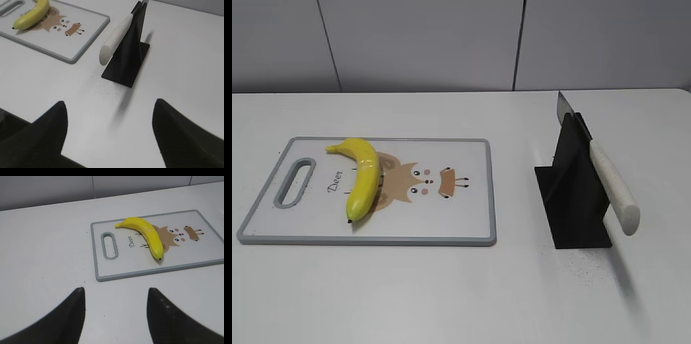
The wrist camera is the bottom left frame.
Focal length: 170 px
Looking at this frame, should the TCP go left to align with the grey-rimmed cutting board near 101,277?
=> yes
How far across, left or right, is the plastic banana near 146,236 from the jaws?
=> right: 0.090 m
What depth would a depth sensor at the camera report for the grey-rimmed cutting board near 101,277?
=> 0.416 m
